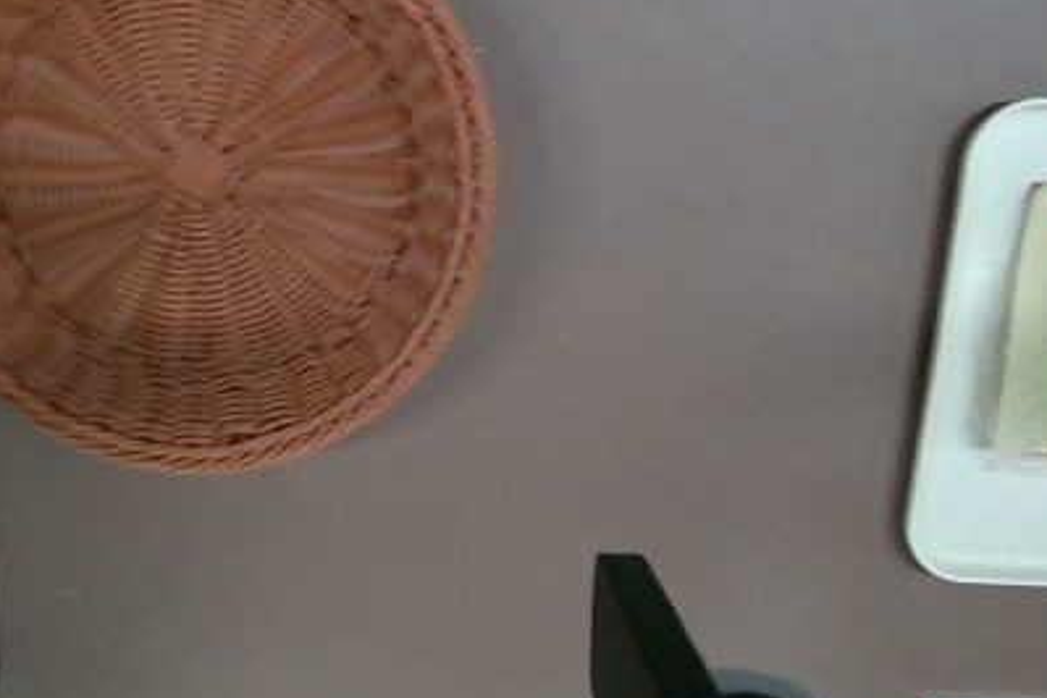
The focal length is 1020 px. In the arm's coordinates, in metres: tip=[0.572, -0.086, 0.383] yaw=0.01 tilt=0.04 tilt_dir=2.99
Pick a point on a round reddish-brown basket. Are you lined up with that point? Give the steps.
Round reddish-brown basket: pixel (190, 161)
Where the gripper would land: (380, 230)
Offset right in the picture ≈ -0.097 m
Offset up in the picture ≈ 0.036 m
Picture right, in the arm's axes = (cos(yaw), sin(yaw)) = (cos(0.01), sin(0.01)) = (1.000, 0.010)
Picture up, in the arm's axes = (-sin(yaw), cos(yaw)) = (-0.010, 1.000)
Move = offset right × picture right + offset up × picture up = -0.097 × (1.000, 0.010) + 0.036 × (-0.010, 1.000) = (-0.097, 0.035) m
Goal = tip + move = (0.572, -0.086) + (-0.097, 0.035) = (0.475, -0.051) m
Distance to move = √((-0.097)² + 0.035²) = 0.103 m
Lined up (within 0.02 m)? 0.103 ≥ 0.02, so no
